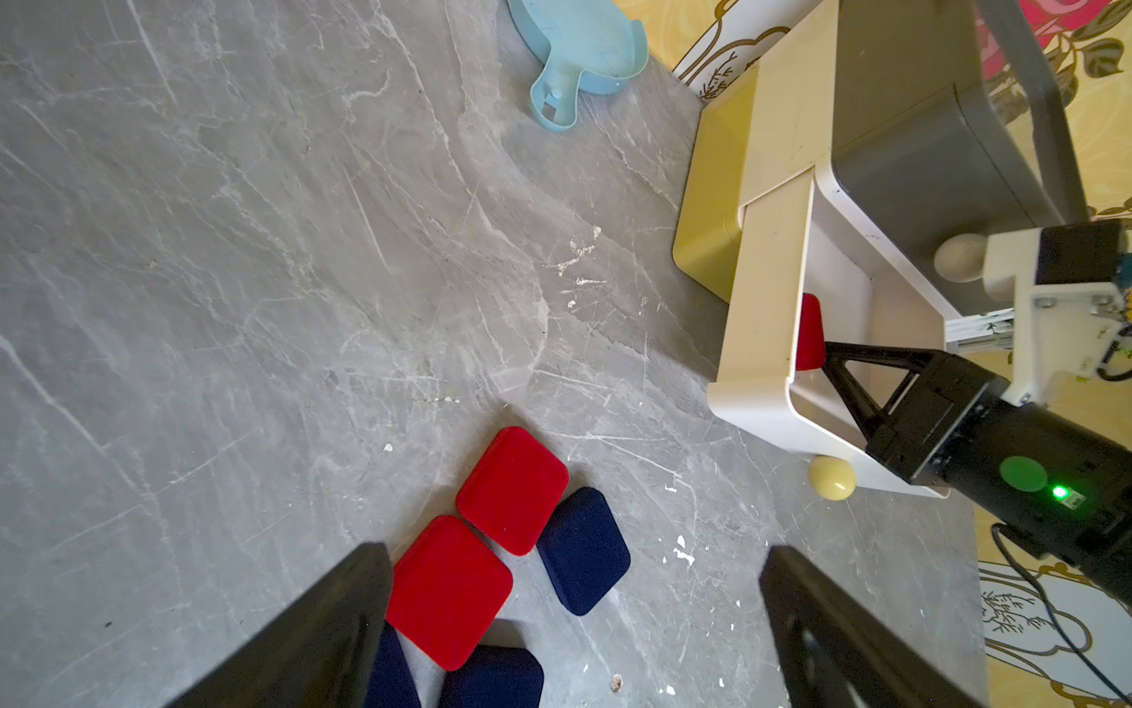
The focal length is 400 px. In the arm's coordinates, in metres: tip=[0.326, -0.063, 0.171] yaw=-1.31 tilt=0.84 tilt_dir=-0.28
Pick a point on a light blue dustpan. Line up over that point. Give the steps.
Light blue dustpan: at (591, 48)
Spot straight below the gripper: (429, 492)
Gap right in the image ≈ 0.113 m
Gap up in the image ≈ 0.357 m
Image right, in the arm's axes = (cos(yaw), sin(yaw)) = (cos(-1.31), sin(-1.31)) = (0.258, -0.966)
Image up, in the arm's axes = (-sin(yaw), cos(yaw)) = (0.966, 0.258)
Move = gap right * image right + gap up * image up = 0.113 * (0.258, -0.966) + 0.357 * (0.966, 0.258) = (0.374, -0.017) m
Goal = tip + move = (0.326, -0.063) + (0.374, -0.017) = (0.700, -0.080) m
Distance to move = sqrt(0.374^2 + (-0.017)^2) = 0.374 m
Already lined up (within 0.02 m)? 0.374 >= 0.02, so no
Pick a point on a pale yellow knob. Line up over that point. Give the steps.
Pale yellow knob: at (831, 473)
Spot straight below the gripper: (429, 492)
Gap right in the image ≈ 0.221 m
Gap up in the image ≈ 0.009 m
Image right, in the arm's axes = (cos(yaw), sin(yaw)) = (cos(-1.31), sin(-1.31)) = (0.258, -0.966)
Image up, in the arm's axes = (-sin(yaw), cos(yaw)) = (0.966, 0.258)
Move = gap right * image right + gap up * image up = 0.221 * (0.258, -0.966) + 0.009 * (0.966, 0.258) = (0.066, -0.211) m
Goal = tip + move = (0.326, -0.063) + (0.066, -0.211) = (0.392, -0.274) m
Distance to move = sqrt(0.066^2 + (-0.211)^2) = 0.221 m
Already lined up (within 0.02 m)? 0.221 >= 0.02, so no
